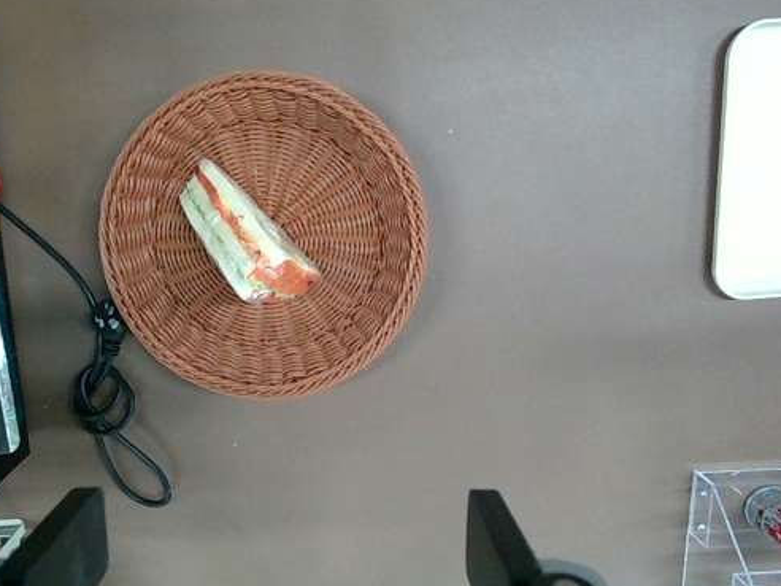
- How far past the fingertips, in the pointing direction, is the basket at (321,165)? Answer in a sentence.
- Measured along the approach axis, the fingertips are short of the basket at (321,165) by 43.5 centimetres.
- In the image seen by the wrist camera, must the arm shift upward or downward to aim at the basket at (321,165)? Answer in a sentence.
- Judging by the wrist camera, the tool tip reaches alignment with the basket at (321,165) by moving up.
